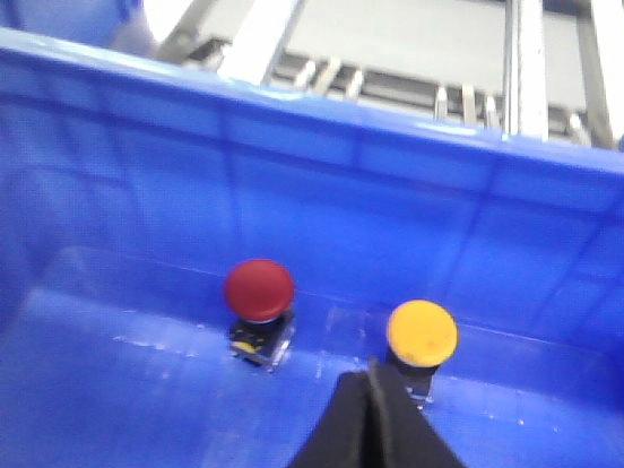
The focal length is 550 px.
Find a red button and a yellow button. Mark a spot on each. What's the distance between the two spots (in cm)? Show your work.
Red button: at (260, 285), depth ~ 29.6 cm
Yellow button: at (421, 328), depth ~ 29.2 cm
Difference in the image plane ~ 8.8 cm
Depth difference = 29.6 - 29.2 = 0.4 cm
Total distance = sqrt(difference in the image plane**2 + depth difference**2) = sqrt(8.8**2 + 0.4**2) = 8.8 cm
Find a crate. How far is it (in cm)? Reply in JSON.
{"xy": [152, 175], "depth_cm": 31.0}
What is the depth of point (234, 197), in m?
0.31
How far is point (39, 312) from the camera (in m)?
0.35
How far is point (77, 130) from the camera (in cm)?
29.3
